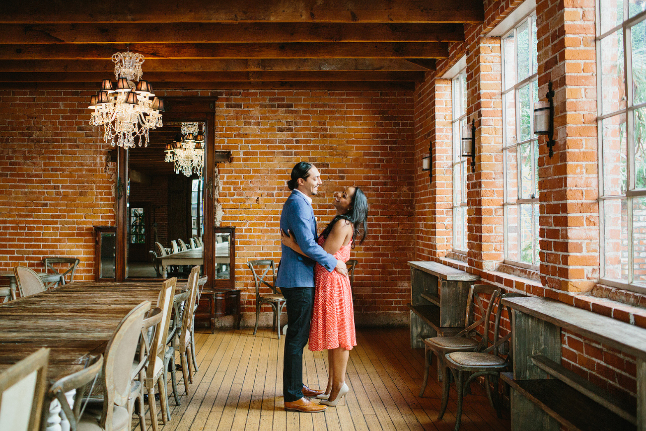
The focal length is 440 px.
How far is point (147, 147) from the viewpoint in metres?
6.14

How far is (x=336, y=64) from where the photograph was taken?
5059mm

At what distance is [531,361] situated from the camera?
2568 millimetres

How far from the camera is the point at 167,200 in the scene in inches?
247

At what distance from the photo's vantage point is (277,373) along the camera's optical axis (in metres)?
4.07

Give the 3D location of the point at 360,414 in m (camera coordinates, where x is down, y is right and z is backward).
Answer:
(1.44, 0.27, -3.16)

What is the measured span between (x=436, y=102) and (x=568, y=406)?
365 centimetres

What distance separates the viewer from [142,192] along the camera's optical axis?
6.07 metres

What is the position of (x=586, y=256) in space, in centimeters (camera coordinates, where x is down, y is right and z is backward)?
(24, 153, -253)

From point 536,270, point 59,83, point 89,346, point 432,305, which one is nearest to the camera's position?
point 89,346

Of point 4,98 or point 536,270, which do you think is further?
point 4,98

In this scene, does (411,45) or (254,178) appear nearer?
(411,45)

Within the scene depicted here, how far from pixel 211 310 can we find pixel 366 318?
205cm

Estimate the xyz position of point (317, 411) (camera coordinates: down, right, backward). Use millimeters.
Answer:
(1434, -40, -3195)

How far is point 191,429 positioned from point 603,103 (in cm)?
329

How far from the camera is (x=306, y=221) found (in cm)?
310

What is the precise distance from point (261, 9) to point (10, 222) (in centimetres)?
463

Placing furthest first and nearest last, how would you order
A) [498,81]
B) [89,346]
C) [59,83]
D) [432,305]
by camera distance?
[59,83]
[432,305]
[498,81]
[89,346]

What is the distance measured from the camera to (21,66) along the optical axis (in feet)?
16.7

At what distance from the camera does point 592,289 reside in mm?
2514

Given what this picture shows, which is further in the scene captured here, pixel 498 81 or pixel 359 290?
pixel 359 290

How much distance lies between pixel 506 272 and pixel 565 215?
1.04m

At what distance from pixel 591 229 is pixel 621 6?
4.15 feet
